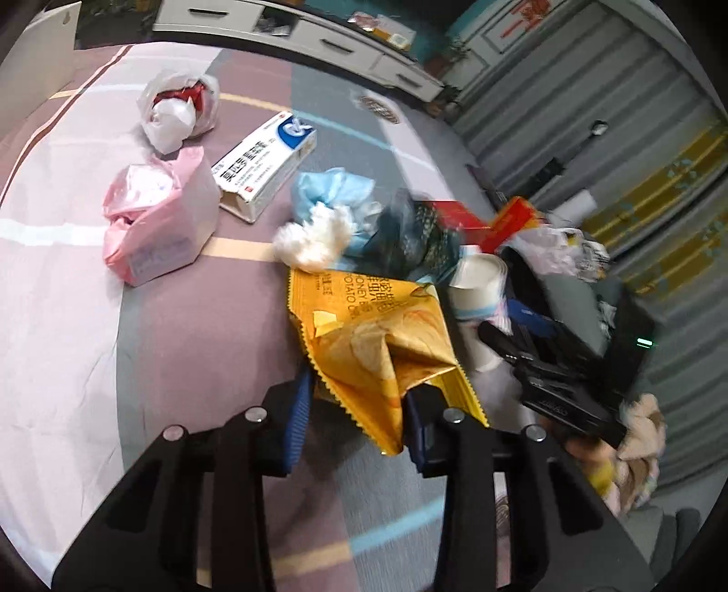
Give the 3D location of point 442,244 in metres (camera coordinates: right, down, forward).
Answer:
(0.050, -0.027, 0.149)

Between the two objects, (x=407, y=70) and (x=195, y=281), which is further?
(x=407, y=70)

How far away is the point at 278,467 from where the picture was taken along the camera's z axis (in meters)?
0.06

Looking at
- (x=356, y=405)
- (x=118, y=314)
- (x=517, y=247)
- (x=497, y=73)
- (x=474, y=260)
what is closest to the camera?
(x=356, y=405)

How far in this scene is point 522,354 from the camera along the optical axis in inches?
6.63

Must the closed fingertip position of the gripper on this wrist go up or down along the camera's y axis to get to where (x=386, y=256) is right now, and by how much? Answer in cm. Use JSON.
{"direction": "up", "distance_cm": 5.5}

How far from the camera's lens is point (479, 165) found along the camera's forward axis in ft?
6.91

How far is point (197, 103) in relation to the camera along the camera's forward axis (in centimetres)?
14.9

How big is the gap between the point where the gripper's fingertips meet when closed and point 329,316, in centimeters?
2.6

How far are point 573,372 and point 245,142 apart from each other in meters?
0.31

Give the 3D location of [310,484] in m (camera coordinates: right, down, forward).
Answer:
(-0.024, 0.110, 0.132)

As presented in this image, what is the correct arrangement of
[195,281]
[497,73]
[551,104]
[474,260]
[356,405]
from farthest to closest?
[497,73] → [551,104] → [474,260] → [195,281] → [356,405]

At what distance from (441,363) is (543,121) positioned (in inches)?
97.20

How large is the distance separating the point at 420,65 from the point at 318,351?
236.6cm

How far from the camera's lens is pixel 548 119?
4.826 ft

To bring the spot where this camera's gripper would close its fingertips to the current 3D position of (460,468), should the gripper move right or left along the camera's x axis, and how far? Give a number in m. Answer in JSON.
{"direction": "right", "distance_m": 0.027}

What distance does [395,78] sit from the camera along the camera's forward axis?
1.52 metres

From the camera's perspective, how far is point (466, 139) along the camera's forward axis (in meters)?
2.18

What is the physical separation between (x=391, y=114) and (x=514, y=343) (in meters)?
0.44

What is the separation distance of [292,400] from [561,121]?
8.105 feet

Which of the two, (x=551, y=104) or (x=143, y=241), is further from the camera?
(x=551, y=104)

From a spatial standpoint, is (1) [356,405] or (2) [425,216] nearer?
(1) [356,405]

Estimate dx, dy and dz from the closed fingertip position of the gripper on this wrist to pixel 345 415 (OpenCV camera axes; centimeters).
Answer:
(-0.4, 4.2, 3.2)

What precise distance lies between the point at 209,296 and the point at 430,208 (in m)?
0.14

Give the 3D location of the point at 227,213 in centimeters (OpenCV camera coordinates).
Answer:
(-8.8, -5.6, 17.8)

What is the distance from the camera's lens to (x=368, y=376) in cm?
9.0

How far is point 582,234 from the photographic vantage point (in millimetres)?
1066
